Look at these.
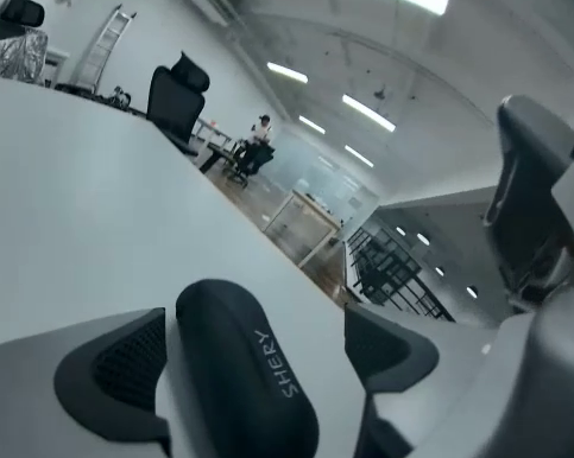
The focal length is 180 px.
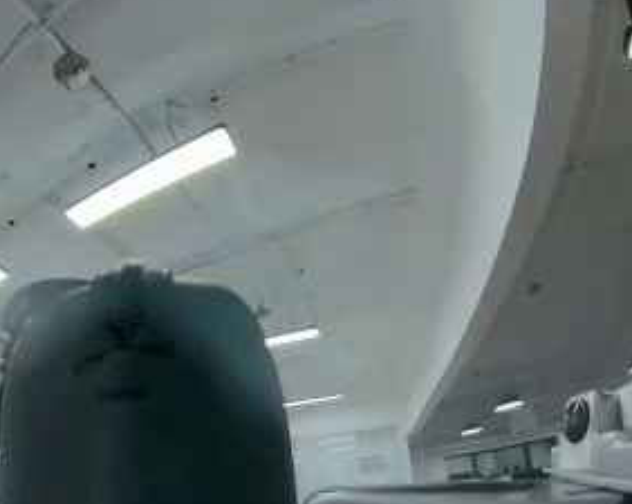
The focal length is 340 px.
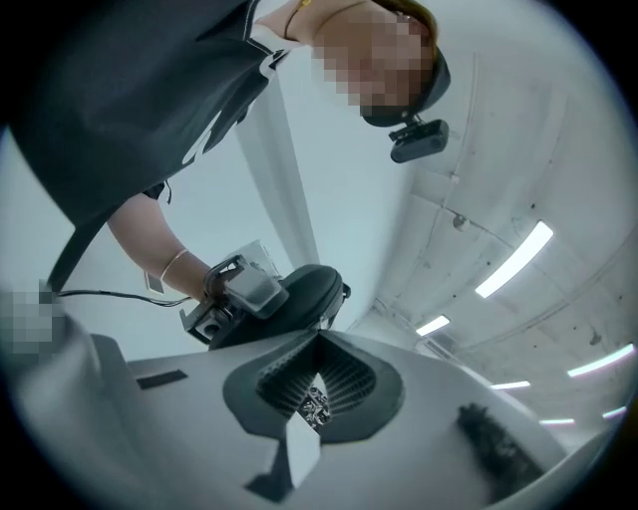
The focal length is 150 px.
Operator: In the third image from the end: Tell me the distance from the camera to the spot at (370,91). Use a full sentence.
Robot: The spot at (370,91) appears at a camera distance of 312.0 cm.
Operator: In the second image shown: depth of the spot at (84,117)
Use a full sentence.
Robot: The z-distance from the camera to the spot at (84,117) is 200.4 cm.
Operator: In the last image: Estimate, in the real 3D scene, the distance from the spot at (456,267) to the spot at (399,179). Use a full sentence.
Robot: distance from the spot at (456,267) to the spot at (399,179) is roughly 184.6 cm
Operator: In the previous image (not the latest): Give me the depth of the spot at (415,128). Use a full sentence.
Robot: In camera coordinates, the spot at (415,128) has a depth of 282.2 cm.
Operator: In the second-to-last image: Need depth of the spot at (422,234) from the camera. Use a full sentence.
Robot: Along the camera's viewing axis, the spot at (422,234) is 375.0 cm out.
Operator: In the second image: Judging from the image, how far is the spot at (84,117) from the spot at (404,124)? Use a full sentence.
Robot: The distance of the spot at (84,117) from the spot at (404,124) is about 226.0 cm.
